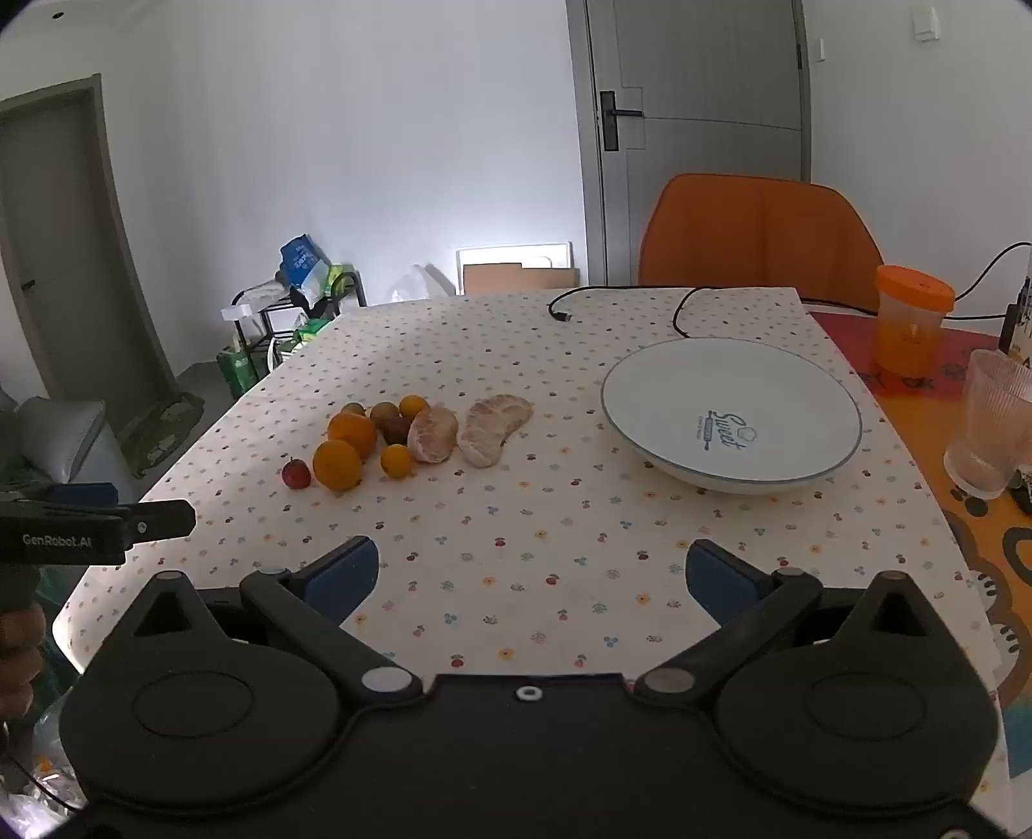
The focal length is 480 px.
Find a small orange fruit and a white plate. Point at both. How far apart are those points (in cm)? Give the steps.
Small orange fruit: pixel (335, 461), depth ≈ 34.0 cm
White plate: pixel (729, 415), depth ≈ 37.6 cm
Gap across the image ≈ 31.2 cm
Depth gap = 37.6 − 34.0 = 3.6 cm
Straight-line distance = √(gap across the image² + depth gap²) = √(31.2² + 3.6²) = 31.4 cm
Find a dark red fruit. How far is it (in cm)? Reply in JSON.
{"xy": [295, 473], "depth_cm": 35.4}
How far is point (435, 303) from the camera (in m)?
0.688
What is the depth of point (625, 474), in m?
0.338
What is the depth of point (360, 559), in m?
0.113
